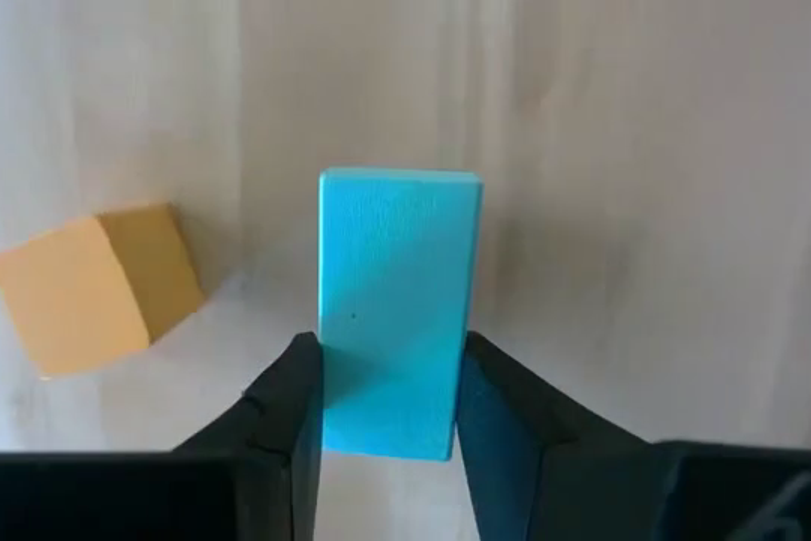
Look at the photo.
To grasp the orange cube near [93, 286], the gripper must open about 1.2 inches.
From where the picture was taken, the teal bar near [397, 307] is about 3.6 inches away.
